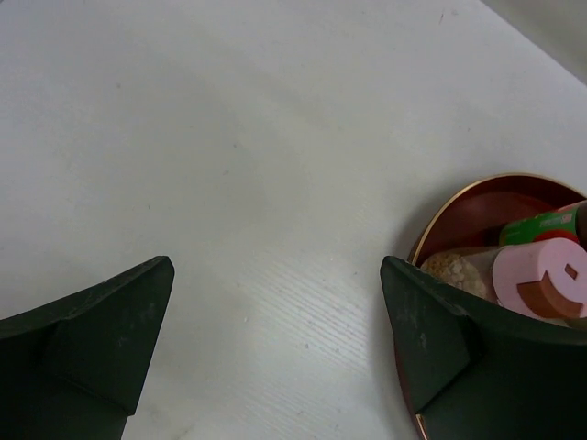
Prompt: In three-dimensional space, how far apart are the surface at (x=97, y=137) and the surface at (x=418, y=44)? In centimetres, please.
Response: Straight line: 32.1 centimetres.

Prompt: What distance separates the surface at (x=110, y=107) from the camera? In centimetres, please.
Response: That's 26.5 centimetres.

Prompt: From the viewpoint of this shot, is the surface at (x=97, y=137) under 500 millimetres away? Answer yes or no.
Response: Yes.

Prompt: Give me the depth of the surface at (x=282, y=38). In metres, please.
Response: 0.323 metres, roughly.

